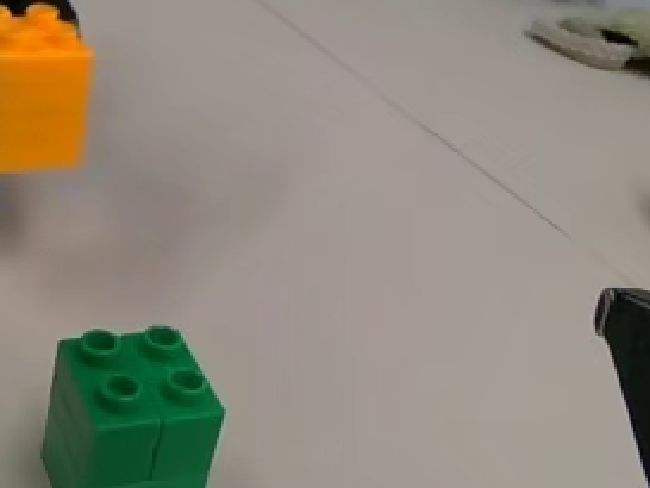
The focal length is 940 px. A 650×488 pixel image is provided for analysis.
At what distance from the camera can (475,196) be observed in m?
0.43

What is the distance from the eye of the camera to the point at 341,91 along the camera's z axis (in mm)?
508

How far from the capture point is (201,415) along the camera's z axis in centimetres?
20.5

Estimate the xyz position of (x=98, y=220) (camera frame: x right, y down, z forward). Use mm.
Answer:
(-80, -9, 326)

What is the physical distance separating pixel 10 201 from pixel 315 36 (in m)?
0.30

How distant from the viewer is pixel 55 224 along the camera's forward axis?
1.032 ft

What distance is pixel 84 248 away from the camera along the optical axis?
0.31 m

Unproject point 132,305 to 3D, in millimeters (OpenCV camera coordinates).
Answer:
(-60, 19, 287)

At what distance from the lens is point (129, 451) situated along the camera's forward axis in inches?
7.80

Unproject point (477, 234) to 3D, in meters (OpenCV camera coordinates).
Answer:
(0.063, -0.004, 0.398)

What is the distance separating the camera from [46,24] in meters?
0.27

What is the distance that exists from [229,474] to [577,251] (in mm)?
222

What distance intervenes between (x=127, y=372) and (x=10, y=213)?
128mm

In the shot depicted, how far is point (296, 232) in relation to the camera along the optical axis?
35.8cm

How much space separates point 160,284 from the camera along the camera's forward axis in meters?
0.30

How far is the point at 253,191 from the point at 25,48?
0.447 ft
